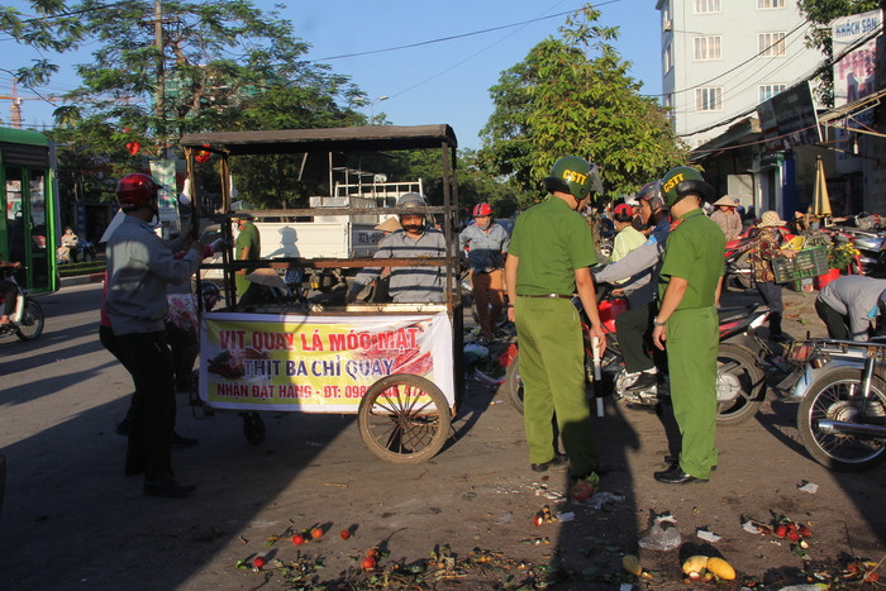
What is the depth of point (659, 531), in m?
3.828
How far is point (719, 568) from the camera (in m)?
3.404
